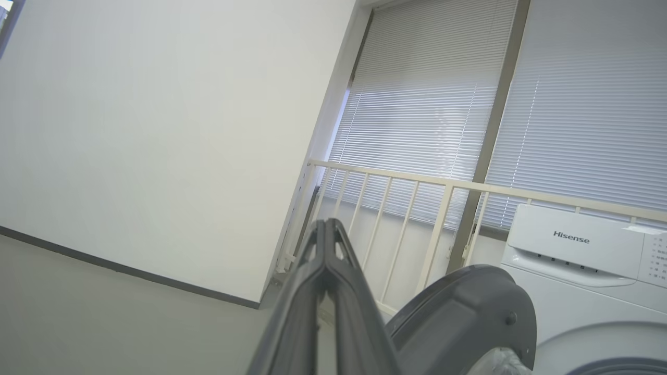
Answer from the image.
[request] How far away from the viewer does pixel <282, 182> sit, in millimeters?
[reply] Close to 1540 millimeters.
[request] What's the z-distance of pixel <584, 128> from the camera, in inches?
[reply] 39.9 inches from the camera.
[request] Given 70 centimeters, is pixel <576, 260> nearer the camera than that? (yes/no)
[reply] yes
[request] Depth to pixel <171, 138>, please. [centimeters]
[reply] Around 138.1 centimeters.
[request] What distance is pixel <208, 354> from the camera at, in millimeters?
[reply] 966 millimeters.
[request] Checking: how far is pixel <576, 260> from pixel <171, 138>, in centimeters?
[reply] The distance is about 167.6 centimeters.
